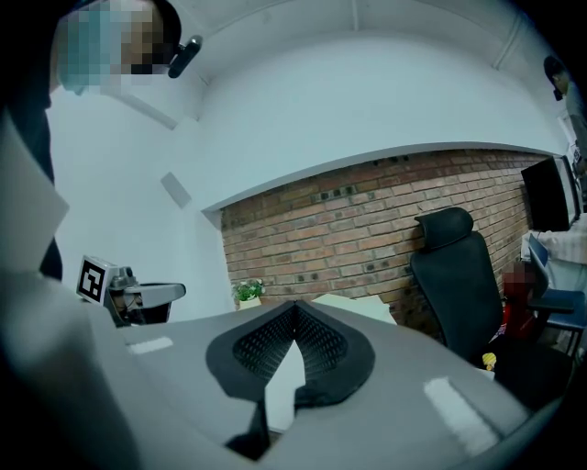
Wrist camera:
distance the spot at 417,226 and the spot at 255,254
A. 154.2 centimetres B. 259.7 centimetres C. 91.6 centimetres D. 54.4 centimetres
C
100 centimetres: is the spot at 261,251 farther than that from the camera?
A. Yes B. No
B
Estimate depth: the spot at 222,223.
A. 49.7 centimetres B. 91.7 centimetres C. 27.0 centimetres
B
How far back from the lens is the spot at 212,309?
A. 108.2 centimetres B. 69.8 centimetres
B
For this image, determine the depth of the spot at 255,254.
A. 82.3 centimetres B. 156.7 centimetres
A
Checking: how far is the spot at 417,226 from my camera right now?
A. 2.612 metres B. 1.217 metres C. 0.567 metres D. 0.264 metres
C
